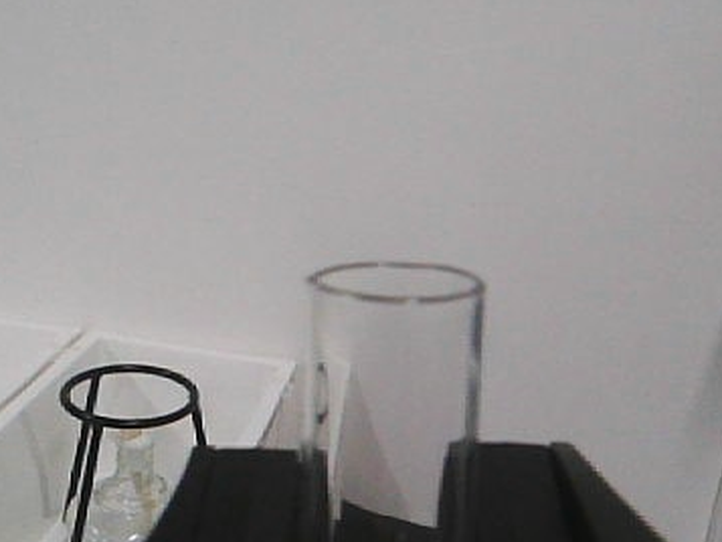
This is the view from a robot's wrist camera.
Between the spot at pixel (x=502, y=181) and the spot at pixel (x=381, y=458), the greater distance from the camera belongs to the spot at pixel (x=502, y=181).
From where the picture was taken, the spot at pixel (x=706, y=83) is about 0.632m away.
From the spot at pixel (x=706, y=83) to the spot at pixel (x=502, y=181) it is 0.142m.
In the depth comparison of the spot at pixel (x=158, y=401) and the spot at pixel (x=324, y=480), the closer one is the spot at pixel (x=324, y=480).
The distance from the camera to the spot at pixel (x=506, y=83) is 0.647m.
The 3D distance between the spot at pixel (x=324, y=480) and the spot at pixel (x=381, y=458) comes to 0.018m.
